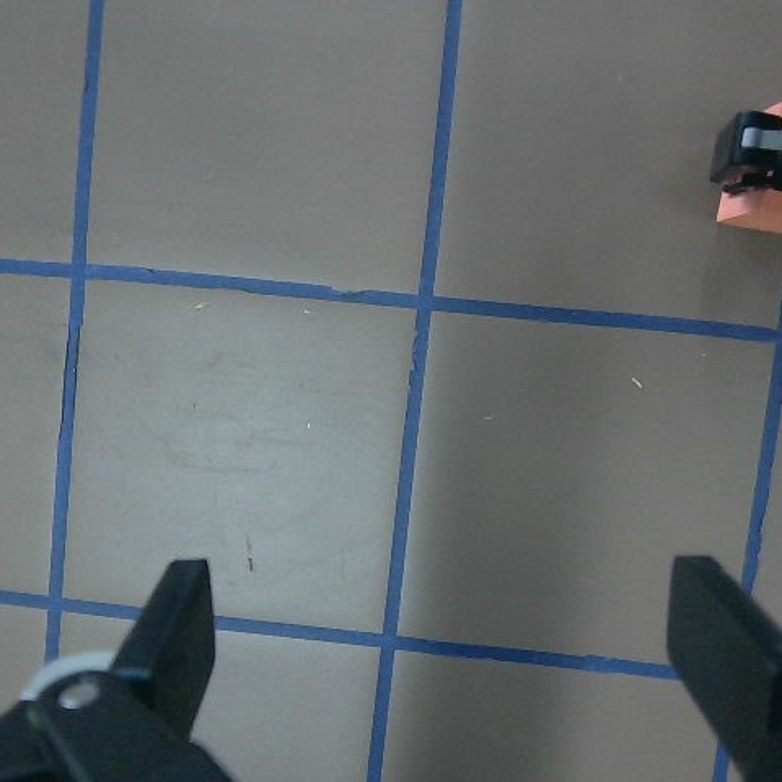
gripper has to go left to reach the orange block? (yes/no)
no
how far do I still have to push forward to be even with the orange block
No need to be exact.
32 cm
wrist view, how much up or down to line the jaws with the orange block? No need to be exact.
8 cm up
